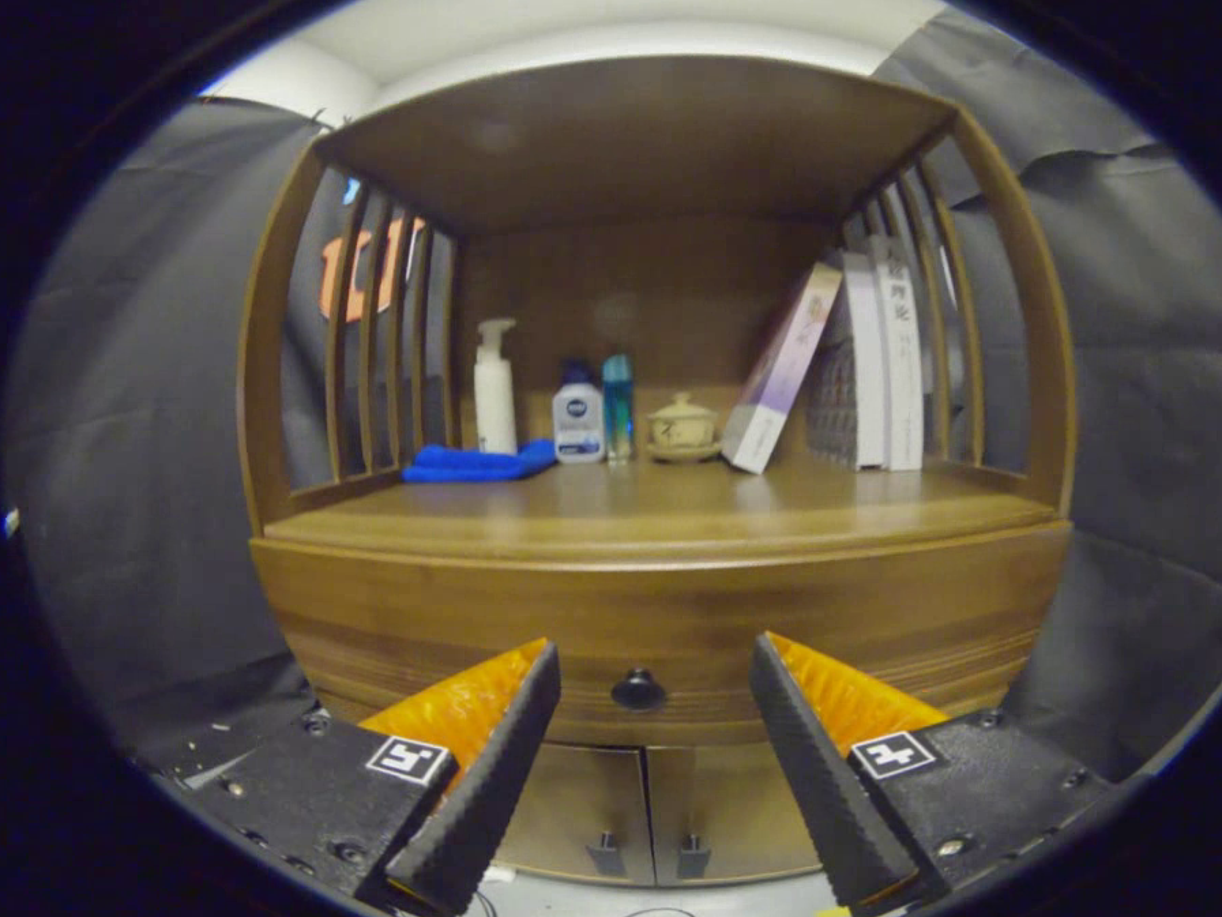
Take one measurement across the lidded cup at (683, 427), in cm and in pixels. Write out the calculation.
Physical size ≈ 7.5 cm
Opposite edges: (647, 427), (715, 427)
Apparent size = 715 − 647 = 68 px
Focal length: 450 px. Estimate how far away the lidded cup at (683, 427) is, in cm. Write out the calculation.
Depth = focal length × physical size ÷ apparent size = 450 × 7.5 ÷ 68 = 49.6 cm
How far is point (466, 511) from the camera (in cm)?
29.5
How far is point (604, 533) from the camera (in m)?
0.238
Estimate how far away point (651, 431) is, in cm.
49.8
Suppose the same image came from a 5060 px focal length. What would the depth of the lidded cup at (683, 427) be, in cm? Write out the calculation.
Depth = focal length × physical size ÷ apparent size = 5060 × 7.5 ÷ 68 = 558.1 cm
